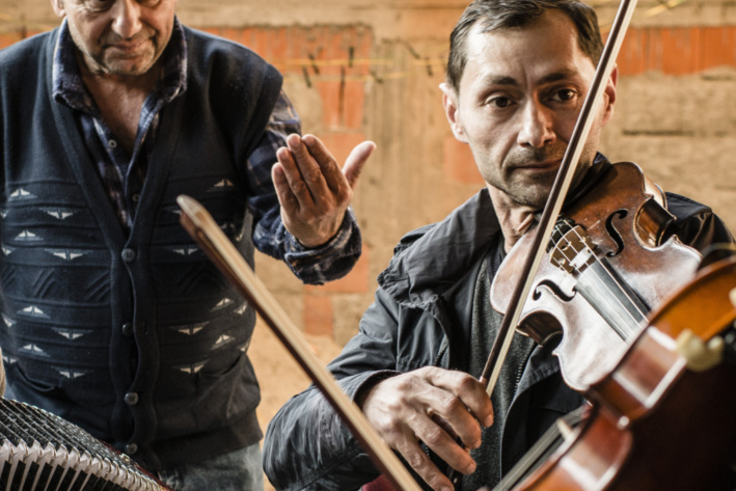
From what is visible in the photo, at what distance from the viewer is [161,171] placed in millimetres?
2340

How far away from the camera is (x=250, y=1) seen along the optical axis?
200 inches

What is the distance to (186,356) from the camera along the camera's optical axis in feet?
7.70

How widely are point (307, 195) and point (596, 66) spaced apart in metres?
0.49

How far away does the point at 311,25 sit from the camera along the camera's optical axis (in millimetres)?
5087

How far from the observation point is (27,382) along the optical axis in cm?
237

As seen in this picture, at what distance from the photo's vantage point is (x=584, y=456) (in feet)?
3.12

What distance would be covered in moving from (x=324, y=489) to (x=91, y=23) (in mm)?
968

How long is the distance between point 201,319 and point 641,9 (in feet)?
10.3

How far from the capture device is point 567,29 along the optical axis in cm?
175

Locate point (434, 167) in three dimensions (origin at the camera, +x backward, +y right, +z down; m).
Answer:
(-5.08, 0.23, -0.28)

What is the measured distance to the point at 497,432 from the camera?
68.0 inches

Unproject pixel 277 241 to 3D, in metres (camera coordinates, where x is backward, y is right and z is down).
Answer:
(-2.36, -0.15, -0.01)

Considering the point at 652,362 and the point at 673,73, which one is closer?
the point at 652,362

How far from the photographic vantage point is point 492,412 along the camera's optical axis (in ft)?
4.92

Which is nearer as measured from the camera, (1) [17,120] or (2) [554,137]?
(2) [554,137]

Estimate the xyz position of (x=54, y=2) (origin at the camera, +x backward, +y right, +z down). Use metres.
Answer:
(-2.36, -0.53, -0.41)

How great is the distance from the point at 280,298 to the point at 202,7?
1094mm

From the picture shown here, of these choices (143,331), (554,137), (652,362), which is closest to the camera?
(652,362)

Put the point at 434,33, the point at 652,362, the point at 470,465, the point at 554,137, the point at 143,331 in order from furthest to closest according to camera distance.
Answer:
the point at 434,33 > the point at 143,331 > the point at 554,137 > the point at 470,465 > the point at 652,362

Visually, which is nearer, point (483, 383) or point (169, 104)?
point (483, 383)

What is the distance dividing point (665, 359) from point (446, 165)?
417cm

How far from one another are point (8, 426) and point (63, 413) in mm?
646
